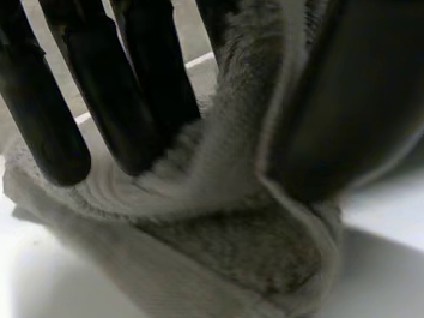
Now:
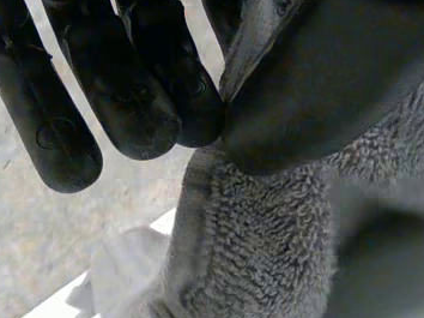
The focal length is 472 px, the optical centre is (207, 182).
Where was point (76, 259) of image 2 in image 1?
out of view
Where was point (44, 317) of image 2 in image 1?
out of view
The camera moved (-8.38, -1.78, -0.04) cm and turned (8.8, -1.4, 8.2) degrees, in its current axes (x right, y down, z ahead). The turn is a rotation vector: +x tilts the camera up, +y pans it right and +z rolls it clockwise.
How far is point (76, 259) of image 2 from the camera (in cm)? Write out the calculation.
In image 1: out of view, so can't triangulate
Depth ≈ 54.7 cm
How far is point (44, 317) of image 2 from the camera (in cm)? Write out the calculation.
In image 1: out of view, so can't triangulate
Depth ≈ 48.5 cm
